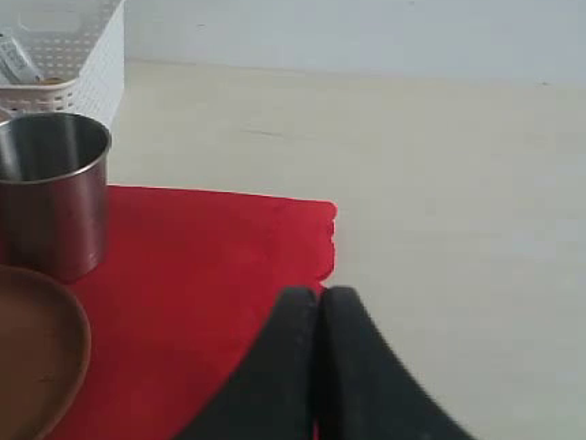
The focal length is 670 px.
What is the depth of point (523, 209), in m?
0.502
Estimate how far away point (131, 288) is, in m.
0.388
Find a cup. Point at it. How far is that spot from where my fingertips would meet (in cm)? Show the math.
Where the fingertips would meet: at (323, 337), depth ≈ 12.0 cm
Cup: at (38, 165), depth ≈ 40.9 cm
Ahead = object depth - fingertip depth = 40.9 - 12.0 = 28.9 cm
Right of the fingertips ≈ -16.8 cm
Down from the fingertips ≈ -2.4 cm
Total distance = √(ahead² + right² + down²) = √(28.9² + (-16.8)² + (-2.4)²) = 33.5 cm
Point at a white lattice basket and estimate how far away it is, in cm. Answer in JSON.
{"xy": [68, 26], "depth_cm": 62.4}
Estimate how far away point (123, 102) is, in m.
0.611
